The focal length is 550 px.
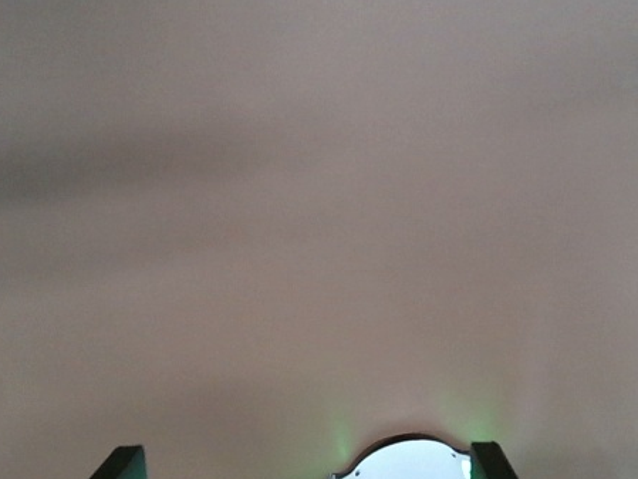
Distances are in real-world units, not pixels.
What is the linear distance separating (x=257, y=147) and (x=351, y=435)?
1.272ft

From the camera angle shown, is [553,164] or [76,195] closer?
[76,195]

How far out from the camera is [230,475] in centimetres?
67.4

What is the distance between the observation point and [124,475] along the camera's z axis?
13.5 centimetres

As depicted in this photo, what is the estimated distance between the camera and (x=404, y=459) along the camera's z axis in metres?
0.650

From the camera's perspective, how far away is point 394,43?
1.364 ft

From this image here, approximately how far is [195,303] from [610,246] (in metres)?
0.421

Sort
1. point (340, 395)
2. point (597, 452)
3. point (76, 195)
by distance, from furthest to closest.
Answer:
point (597, 452) → point (340, 395) → point (76, 195)

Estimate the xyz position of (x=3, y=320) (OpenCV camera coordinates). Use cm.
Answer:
(-28.7, 7.4, 51.1)

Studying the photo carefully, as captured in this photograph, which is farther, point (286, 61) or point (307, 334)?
point (307, 334)

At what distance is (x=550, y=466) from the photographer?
756mm

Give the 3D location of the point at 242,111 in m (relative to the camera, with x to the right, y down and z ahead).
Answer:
(-0.059, -0.099, 0.433)

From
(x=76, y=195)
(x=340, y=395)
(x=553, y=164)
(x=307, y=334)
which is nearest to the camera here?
(x=76, y=195)

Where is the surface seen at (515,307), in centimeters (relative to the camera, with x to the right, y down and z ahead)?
(21.1, 7.4, 58.0)

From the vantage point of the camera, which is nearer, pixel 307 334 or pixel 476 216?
pixel 476 216

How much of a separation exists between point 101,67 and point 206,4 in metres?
0.089

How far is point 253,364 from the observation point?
1.895 ft

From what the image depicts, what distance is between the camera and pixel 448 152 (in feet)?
1.547

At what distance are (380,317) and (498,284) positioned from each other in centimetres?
12.7

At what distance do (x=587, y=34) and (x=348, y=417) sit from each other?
1.527 ft

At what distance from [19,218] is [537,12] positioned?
44.4cm

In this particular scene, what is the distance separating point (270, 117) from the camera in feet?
1.434

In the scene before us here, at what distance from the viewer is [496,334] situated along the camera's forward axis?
1.964 ft
